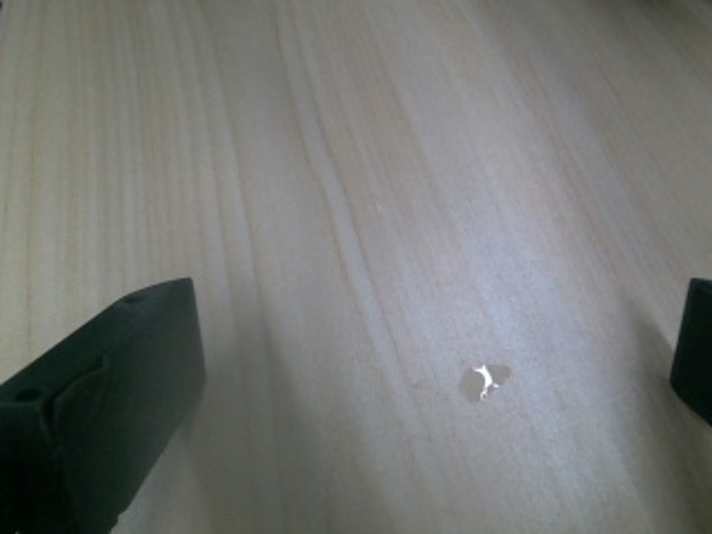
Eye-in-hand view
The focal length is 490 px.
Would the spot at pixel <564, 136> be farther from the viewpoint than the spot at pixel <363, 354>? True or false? true
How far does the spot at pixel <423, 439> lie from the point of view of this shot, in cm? 9.0
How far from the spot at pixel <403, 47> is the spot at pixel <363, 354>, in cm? 9.2
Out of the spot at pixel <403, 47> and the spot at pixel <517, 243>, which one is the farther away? spot at pixel <403, 47>
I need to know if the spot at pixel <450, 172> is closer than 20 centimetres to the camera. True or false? true
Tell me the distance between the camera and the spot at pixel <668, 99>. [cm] 12.4
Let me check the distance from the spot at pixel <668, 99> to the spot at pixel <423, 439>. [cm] 11.1
